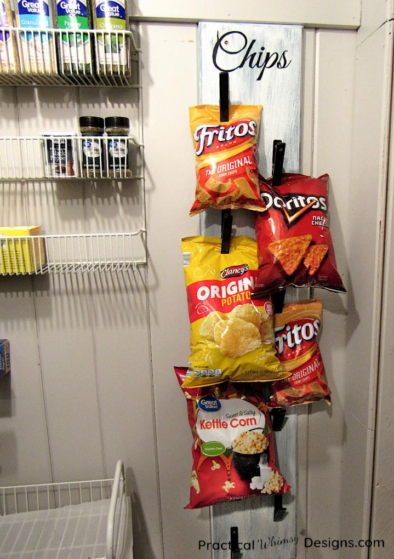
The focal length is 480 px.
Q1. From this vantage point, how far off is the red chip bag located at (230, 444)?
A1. Approximately 102.1 cm

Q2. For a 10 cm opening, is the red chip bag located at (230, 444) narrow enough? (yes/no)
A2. No

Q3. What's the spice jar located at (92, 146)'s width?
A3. Approximately 4.0 cm

